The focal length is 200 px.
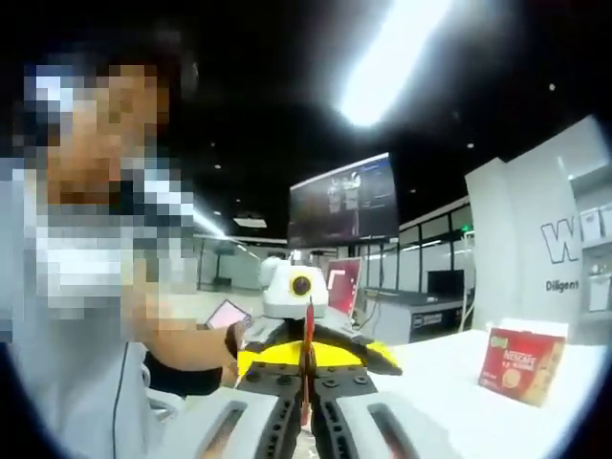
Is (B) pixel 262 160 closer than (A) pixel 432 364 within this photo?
No

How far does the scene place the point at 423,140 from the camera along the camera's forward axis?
1.853 metres

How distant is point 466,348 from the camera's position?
575mm

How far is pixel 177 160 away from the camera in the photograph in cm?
244.1

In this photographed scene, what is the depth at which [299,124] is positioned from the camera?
6.361 ft

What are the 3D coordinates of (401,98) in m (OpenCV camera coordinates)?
(0.891, -1.417, 1.382)

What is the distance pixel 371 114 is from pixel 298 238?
1.514 m

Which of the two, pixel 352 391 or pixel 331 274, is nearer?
pixel 352 391

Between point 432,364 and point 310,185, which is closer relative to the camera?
point 432,364

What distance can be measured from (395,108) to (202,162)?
2684 mm

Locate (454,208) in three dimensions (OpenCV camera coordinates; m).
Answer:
(2.810, -0.745, 3.072)

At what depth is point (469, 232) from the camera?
2.692m

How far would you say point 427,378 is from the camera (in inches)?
16.69

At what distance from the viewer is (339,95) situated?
58.09 inches

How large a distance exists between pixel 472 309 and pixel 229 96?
12.300 ft

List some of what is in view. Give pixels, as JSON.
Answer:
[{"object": "pouch", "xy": [309, 335]}]

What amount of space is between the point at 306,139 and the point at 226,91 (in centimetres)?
110.8

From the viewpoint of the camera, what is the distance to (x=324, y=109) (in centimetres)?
168.7
